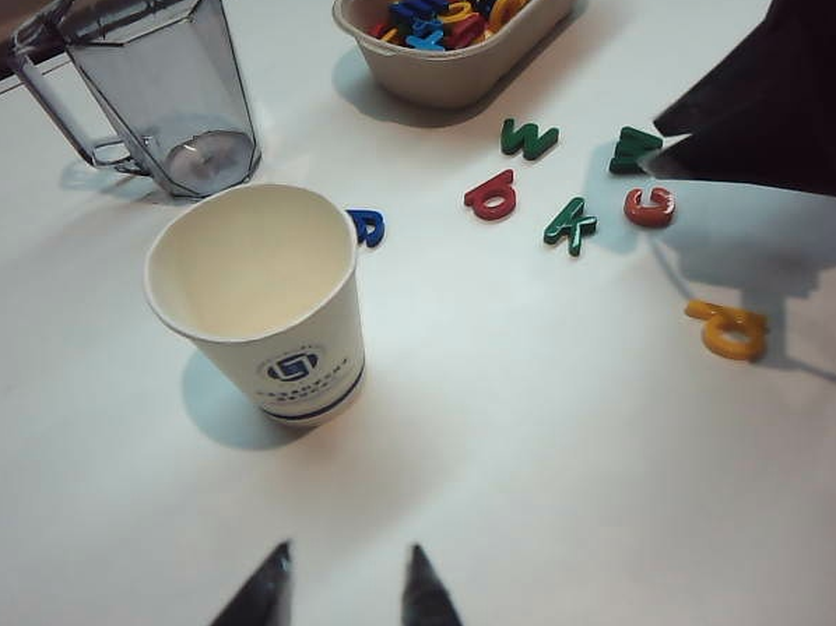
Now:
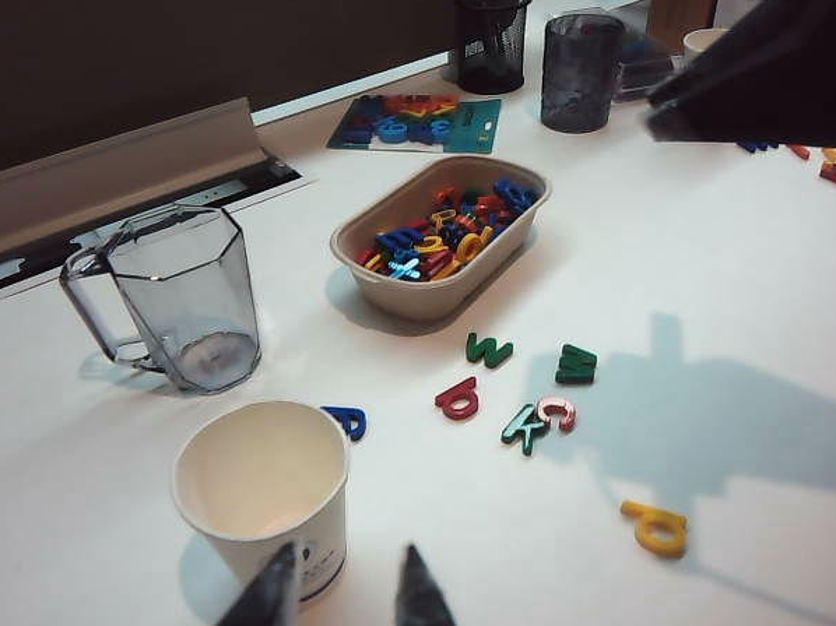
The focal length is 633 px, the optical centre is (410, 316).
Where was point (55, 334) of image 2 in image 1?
[29, 142]
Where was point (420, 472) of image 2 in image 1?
[447, 278]
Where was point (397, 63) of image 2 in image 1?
out of view
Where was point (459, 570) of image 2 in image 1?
[493, 380]
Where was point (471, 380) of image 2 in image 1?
[508, 174]
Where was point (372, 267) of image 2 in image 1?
[386, 41]
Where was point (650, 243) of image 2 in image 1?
[730, 4]
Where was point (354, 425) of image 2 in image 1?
[370, 229]
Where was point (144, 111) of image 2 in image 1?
out of view
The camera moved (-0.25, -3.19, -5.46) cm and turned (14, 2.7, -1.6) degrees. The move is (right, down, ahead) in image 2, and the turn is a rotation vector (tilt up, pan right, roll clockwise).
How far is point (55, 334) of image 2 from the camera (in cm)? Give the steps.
In image 1: (29, 142)
Lens distortion: small
Corrected for the turn = (29, 142) rotated by (-14, -2.7, 1.6) degrees = (6, 287)
Shift in x = 6 - 55 = -49 px
Pixels from centre = 6 - 410 = -404 px
Depth = (focal length * move right - pixels from centre * move ahead) / shift = (633 * (-0.25) - (-404) * (-5.46)) / (-49) = (-158.25 - 2205.84) / (-49) = -2364.09 / (-49) = 48.2 cm
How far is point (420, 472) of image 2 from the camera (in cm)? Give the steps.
In image 1: (447, 278)
Lens distortion: small
Corrected for the turn = (447, 278) rotated by (-14, -2.7, 1.6) degrees = (416, 435)
Shift in y = 435 - 472 = -37 px
Pixels from centre = 435 - 316 = 119 px
Depth = (focal length * move down - pixels from centre * move ahead) / shift = (633 * (-3.19) - 119 * (-5.46)) / (-37) = (-2019.27 - (-649.74)) / (-37) = -1369.53 / (-37) = 37.0 cm
